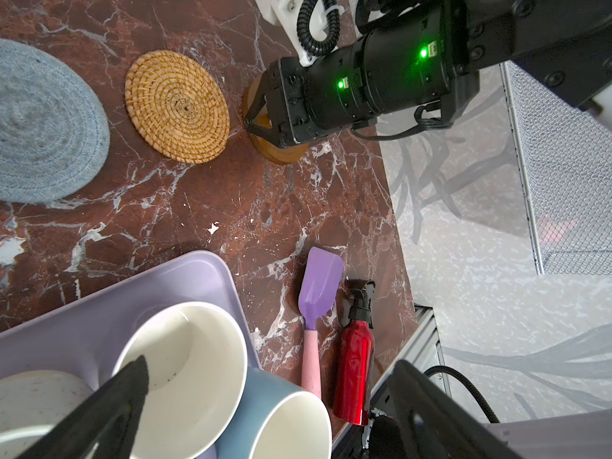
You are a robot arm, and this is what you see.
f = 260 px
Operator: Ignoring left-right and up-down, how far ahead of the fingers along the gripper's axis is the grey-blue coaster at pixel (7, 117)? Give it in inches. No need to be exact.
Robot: 5
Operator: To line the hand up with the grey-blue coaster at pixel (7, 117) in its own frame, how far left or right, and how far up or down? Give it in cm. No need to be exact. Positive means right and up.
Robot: (-18, 7)
